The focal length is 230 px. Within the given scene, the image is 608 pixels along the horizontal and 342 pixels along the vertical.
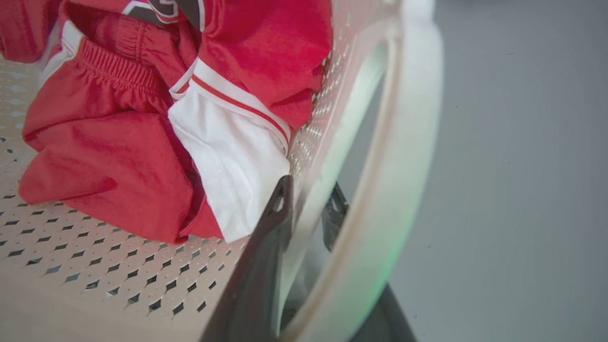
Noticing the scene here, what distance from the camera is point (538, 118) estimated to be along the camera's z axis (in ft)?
1.455

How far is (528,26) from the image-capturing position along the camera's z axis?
0.441 meters

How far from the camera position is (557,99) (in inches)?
17.49

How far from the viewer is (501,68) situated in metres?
0.442

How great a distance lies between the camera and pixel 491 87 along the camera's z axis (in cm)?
44.2

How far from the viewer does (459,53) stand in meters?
0.441

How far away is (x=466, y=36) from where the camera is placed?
441 millimetres

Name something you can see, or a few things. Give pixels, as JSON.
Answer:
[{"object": "white handle", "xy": [408, 142]}]
